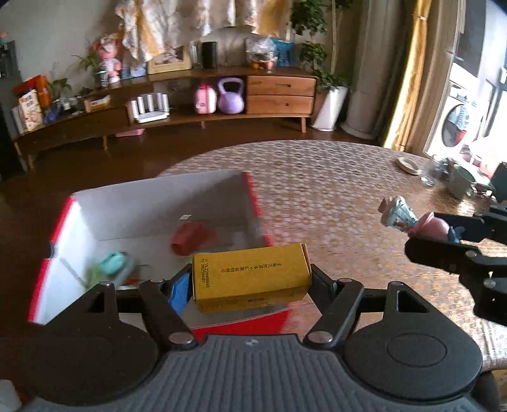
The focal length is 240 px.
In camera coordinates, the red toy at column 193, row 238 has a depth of 34.4 cm.
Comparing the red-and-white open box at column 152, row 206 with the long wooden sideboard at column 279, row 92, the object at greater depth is the long wooden sideboard.
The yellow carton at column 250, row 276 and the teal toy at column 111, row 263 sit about 25.2 cm from each other.
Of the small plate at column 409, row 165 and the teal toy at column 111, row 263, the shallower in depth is the teal toy.
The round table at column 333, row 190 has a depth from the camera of 48.8 cm.
